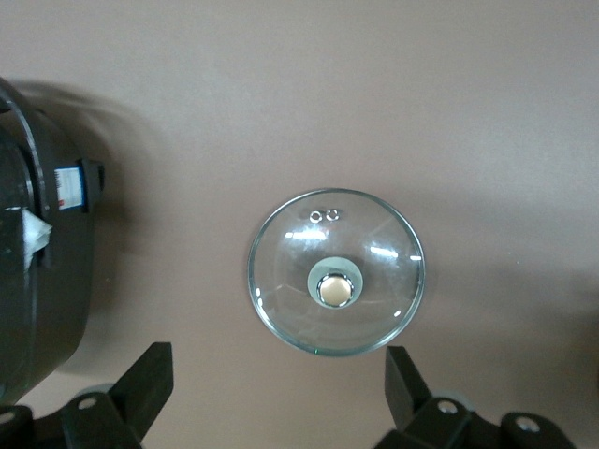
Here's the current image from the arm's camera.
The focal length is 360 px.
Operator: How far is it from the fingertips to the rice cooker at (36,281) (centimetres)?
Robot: roughly 32.3 centimetres
